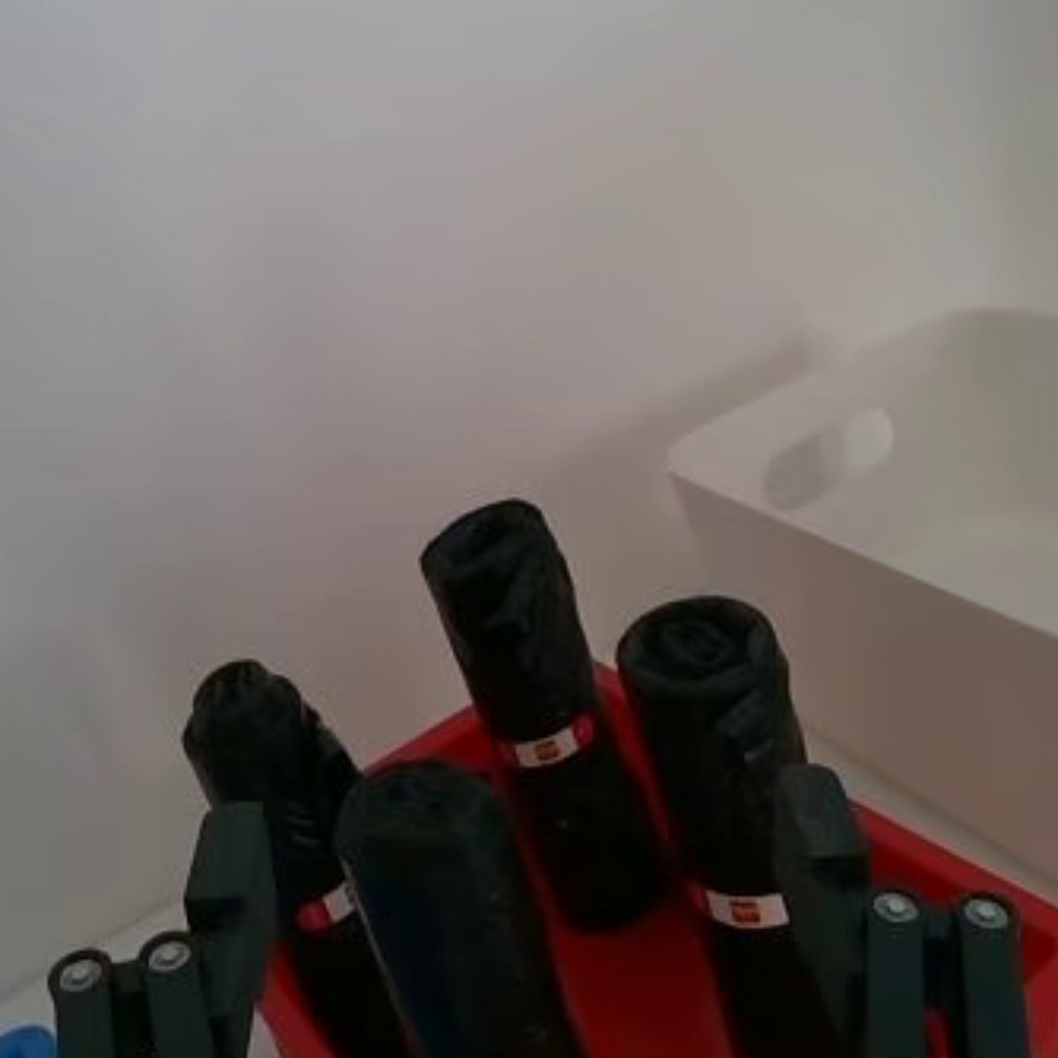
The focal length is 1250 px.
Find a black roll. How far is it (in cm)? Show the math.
Pixel: (498, 574)
Endpoints: (496, 737), (597, 698)
Apparent size = sqrt((597 - 496)**2 + (737 - 698)**2) = 108 px
Actual size ~ 3.6 cm
Distance from the camera = focal length * actual size / apparent size = 1250 * 3.6 / 108 = 41.7 cm
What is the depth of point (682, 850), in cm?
32.8
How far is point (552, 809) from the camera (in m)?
0.426
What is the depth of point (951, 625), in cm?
39.5
